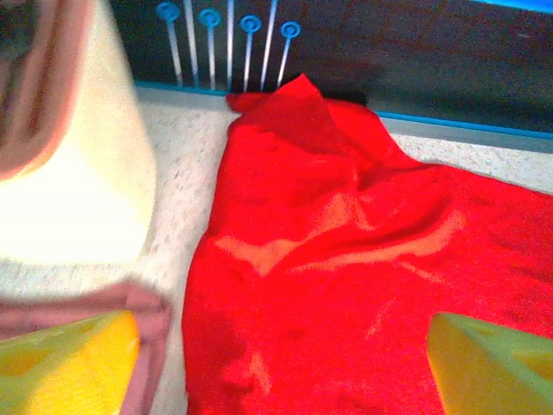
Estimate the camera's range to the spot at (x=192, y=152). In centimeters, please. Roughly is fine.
About 35cm from the camera.
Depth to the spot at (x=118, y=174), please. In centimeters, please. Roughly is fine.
20cm.
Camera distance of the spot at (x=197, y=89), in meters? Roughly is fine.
0.38m, roughly.
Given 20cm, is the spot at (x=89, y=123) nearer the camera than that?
Yes.
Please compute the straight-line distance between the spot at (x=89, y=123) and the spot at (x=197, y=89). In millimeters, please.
approx 251mm
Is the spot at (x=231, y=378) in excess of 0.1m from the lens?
Yes.
